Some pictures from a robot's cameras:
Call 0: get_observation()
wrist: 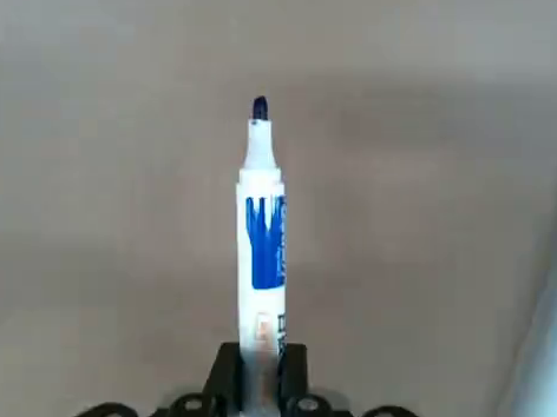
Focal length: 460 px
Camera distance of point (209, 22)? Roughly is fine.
Around 20 centimetres.

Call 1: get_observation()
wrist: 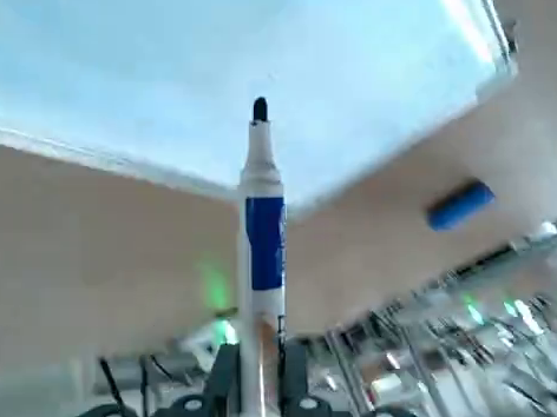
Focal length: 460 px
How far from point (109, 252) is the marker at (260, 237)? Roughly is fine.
Around 42 centimetres.

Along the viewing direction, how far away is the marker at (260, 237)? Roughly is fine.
Around 13 centimetres.

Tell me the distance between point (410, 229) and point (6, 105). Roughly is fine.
Around 69 centimetres.

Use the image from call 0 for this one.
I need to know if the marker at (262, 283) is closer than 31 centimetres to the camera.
Yep.

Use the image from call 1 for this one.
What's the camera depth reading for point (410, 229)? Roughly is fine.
Around 83 centimetres.

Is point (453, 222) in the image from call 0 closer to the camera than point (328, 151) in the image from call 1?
Yep.

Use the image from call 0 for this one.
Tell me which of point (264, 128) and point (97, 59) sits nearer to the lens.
Point (264, 128).

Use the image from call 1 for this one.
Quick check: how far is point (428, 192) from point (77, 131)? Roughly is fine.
Around 53 centimetres.

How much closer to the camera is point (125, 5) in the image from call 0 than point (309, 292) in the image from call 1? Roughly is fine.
78 centimetres.

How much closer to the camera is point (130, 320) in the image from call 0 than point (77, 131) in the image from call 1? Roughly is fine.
8 centimetres.

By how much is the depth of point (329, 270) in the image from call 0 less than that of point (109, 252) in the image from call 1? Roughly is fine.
27 centimetres.

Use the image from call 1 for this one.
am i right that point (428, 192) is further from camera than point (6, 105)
Yep.

